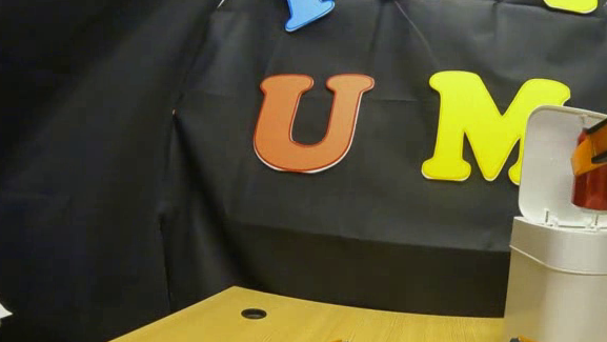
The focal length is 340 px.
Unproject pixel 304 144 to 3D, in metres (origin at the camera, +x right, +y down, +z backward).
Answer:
(0.001, -0.069, -0.795)

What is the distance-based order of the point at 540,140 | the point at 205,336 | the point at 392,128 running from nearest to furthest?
the point at 540,140 < the point at 205,336 < the point at 392,128

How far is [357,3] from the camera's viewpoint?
0.831 meters

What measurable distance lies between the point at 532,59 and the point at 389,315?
2.490ft

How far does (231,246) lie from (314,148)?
1.102ft

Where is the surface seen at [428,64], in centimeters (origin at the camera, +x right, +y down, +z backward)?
(27.2, -29.2, -72.1)

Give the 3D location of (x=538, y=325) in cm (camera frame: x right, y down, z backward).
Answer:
(21.1, 16.9, -22.9)

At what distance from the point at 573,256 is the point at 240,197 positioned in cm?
71.9

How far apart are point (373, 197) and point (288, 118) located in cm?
30.4

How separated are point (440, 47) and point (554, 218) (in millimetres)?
556

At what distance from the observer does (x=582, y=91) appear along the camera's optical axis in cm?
56.6

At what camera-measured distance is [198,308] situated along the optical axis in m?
0.643

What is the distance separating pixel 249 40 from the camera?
911 mm

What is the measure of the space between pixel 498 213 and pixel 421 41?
0.506 metres

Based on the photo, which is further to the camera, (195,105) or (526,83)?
(195,105)

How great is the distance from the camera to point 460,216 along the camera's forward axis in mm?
636

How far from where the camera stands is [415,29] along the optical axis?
2.471 feet

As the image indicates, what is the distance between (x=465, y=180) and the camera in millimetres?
649

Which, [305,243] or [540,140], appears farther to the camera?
[305,243]

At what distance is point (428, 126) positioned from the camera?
702 mm

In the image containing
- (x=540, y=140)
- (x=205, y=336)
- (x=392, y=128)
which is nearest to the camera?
(x=540, y=140)

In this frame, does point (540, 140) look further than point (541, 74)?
No

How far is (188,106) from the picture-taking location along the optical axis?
89.9 cm
